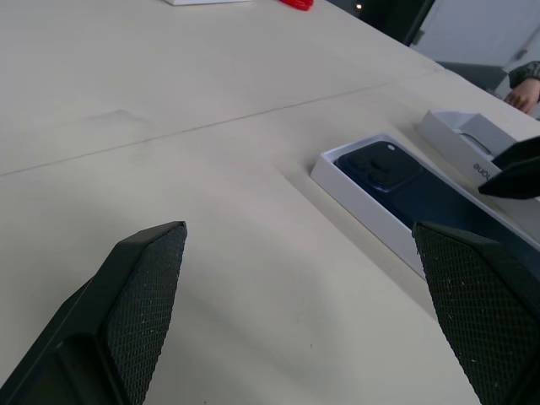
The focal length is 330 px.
Q: Now find how far the point at (467, 167) is from the point at (444, 259). Report lengths in metres.
A: 0.298 metres
Q: Please report the distance between the lens and the point at (444, 259). Report lengths in metres.
A: 0.085 metres
Q: Looking at this photo, would you say the point at (357, 97) is nearer to the camera than the point at (515, 311)? Yes or no?
A: no
Q: So how far away from us is the point at (467, 167) in this picture? Report lengths in metres.
A: 0.335 metres
Q: Checking: how far is the point at (390, 268) from my camera right now? Report lengths in metres.
A: 0.208 metres
Q: Let me check the distance from the point at (515, 311) to the point at (390, 268). Report lengths in metres.
A: 0.152 metres
Q: What distance separates the point at (313, 175) from the camera? Report lengths in metres.
A: 0.236 metres
